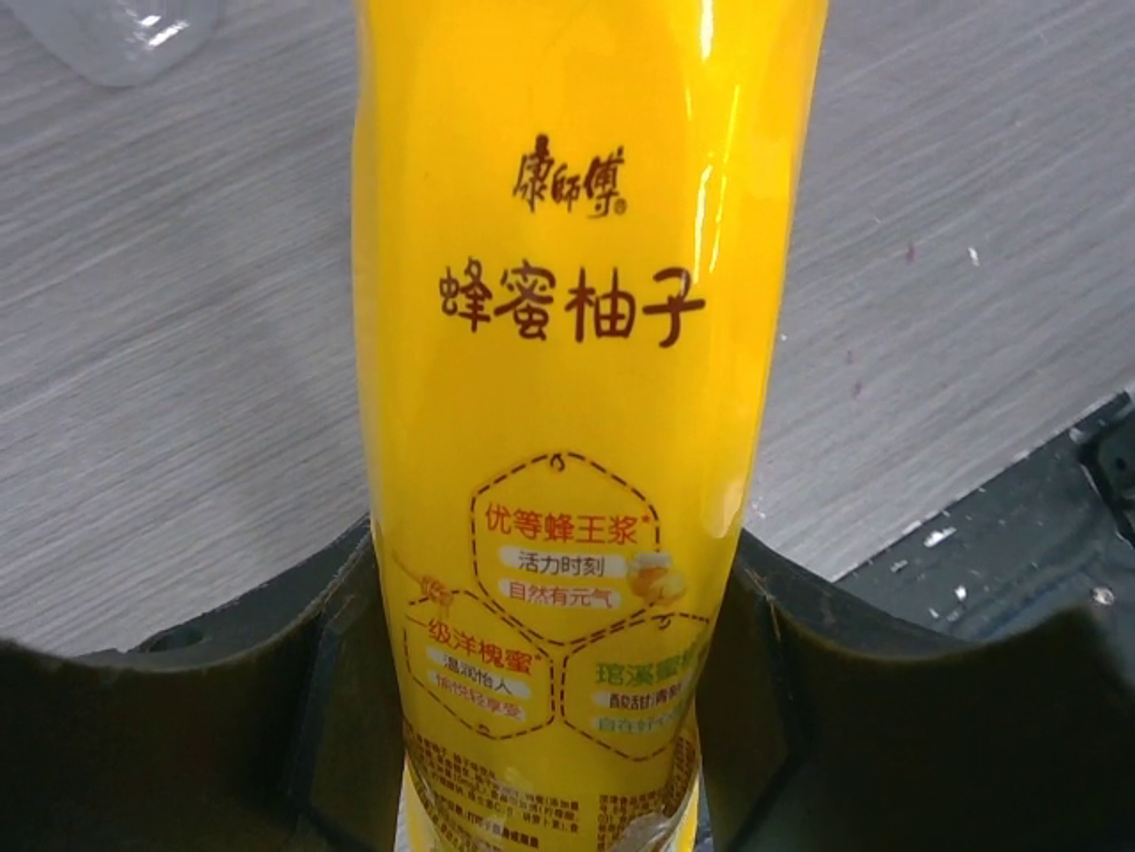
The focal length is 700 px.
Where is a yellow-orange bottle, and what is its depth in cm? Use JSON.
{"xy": [577, 167], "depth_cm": 7.0}
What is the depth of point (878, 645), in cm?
7.1
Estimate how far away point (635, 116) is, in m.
0.068
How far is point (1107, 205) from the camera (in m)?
0.353
